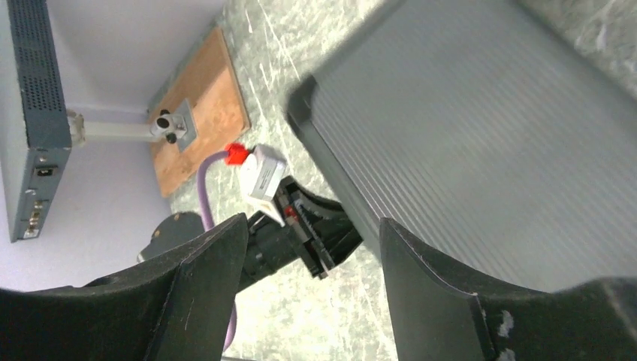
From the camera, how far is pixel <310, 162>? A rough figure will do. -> It's roughly 53 centimetres from the lens.
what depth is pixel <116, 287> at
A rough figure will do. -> Roughly 6 centimetres from the viewpoint.
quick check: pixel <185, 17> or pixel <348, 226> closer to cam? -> Should be pixel <348, 226>.
